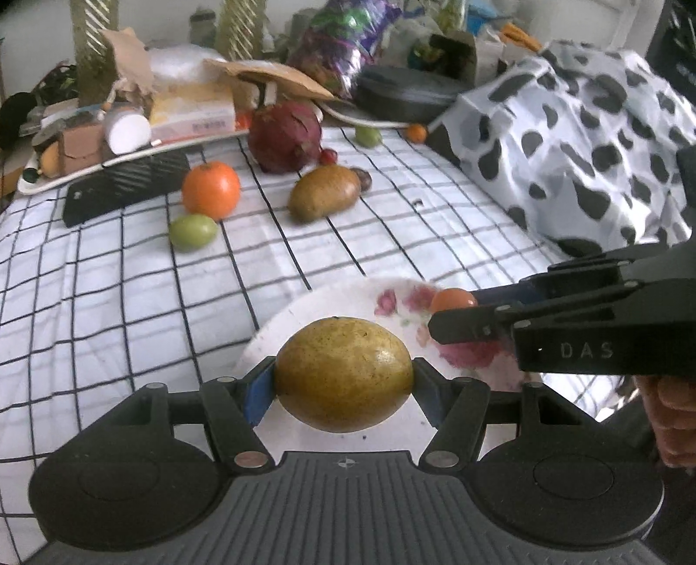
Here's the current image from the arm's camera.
1. distance camera the green fruit at 192,231
Use cm.
22.4
2. How distant is the spotted cloth at 578,144 from the green fruit at 192,231? Use cm.
55.7
3. Estimate depth: the surface at 365,354. Use cm.
12.2
4. Can you tell how far the white floral plate at 330,299 is from the camera? Use cm.
20.0
5. Which would the camera see as farther away: the yellow-green mango at 343,373 or the brown mango at 324,192?
brown mango
